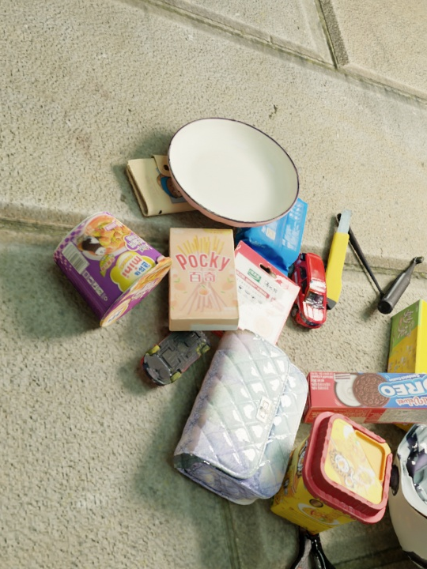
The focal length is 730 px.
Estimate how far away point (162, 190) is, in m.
0.991
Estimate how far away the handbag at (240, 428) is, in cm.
88.8
